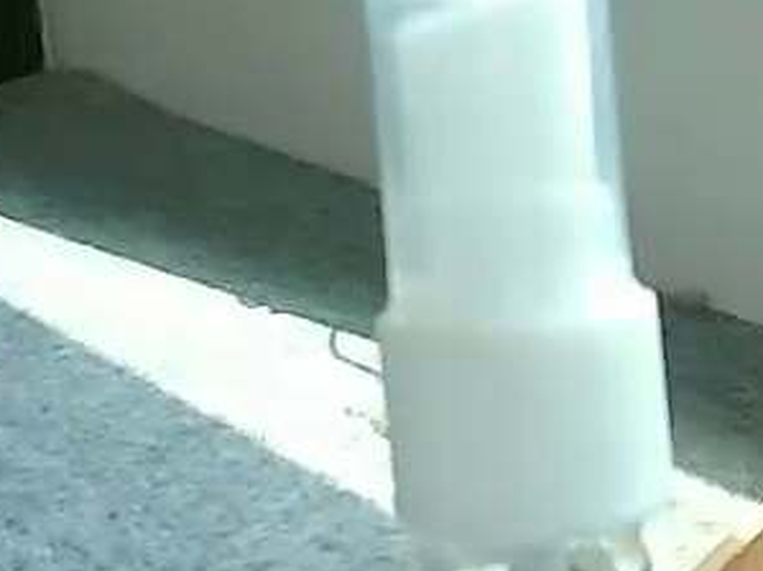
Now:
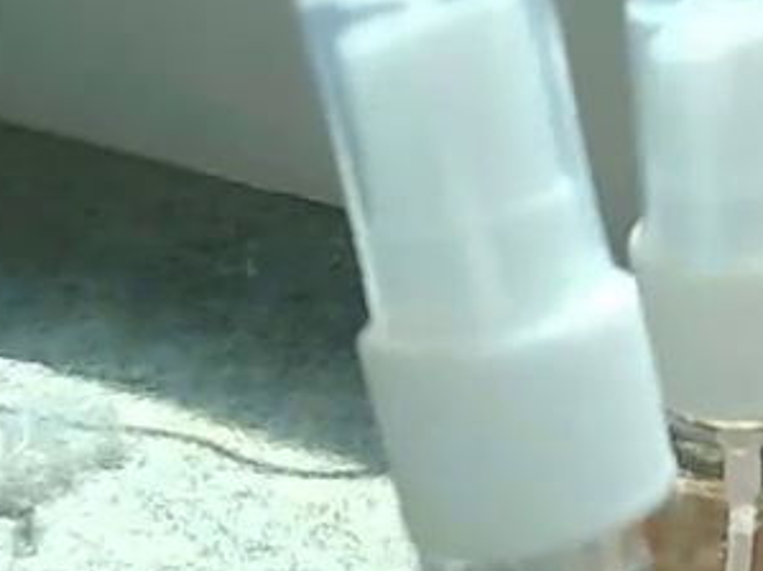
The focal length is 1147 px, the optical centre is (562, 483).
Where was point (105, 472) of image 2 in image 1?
hidden
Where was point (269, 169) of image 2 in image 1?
hidden
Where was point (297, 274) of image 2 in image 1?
hidden
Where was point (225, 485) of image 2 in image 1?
hidden
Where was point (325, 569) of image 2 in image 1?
hidden
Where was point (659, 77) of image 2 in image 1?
out of view
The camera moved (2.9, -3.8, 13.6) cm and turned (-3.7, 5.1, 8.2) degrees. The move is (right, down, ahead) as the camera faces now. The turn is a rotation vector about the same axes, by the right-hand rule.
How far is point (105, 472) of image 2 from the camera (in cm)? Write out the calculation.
In image 1: hidden, so can't triangulate
Depth ≈ 27.8 cm
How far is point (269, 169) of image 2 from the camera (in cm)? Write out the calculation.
In image 1: hidden, so can't triangulate
Depth ≈ 40.9 cm
